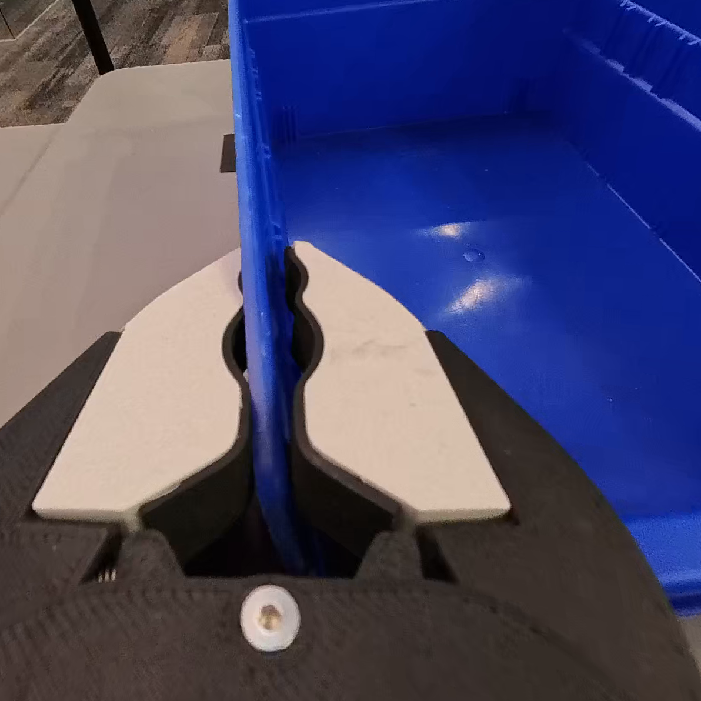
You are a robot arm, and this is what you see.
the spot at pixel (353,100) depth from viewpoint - 0.299 metres.
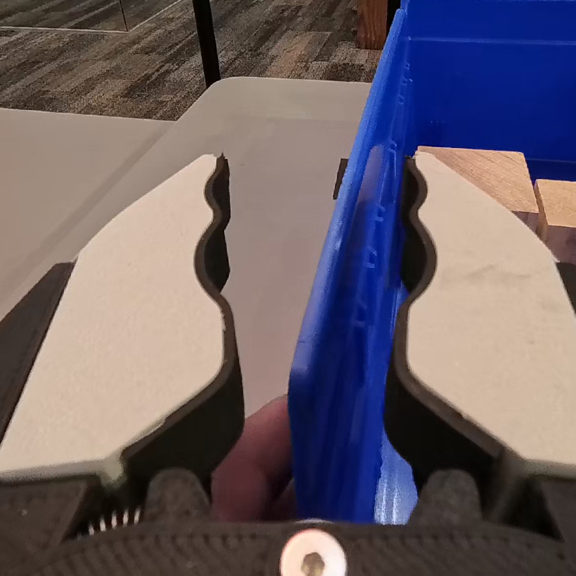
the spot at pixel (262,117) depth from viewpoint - 0.399 metres.
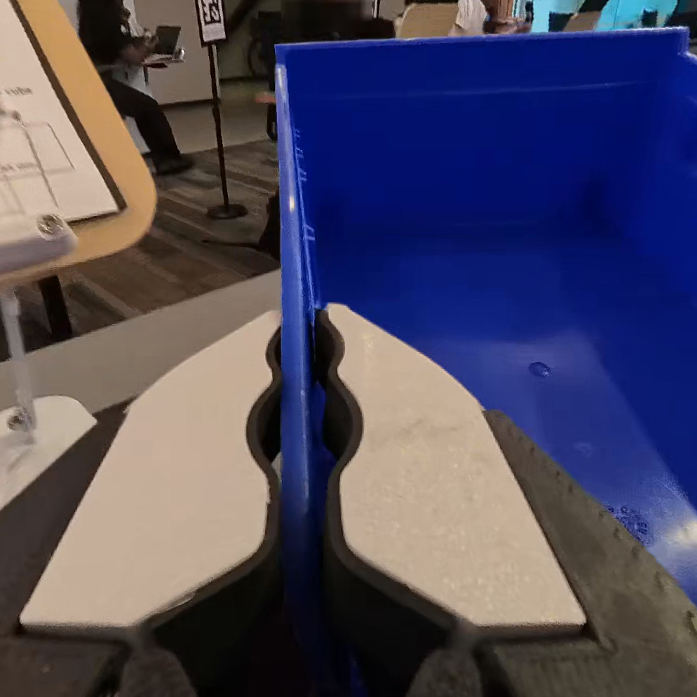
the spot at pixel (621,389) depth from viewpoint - 0.239 metres.
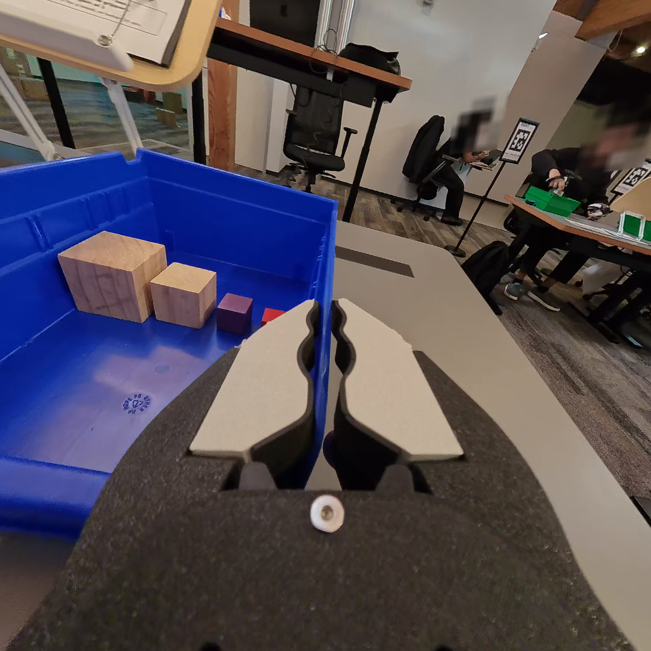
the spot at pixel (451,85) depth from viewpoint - 3.446 metres.
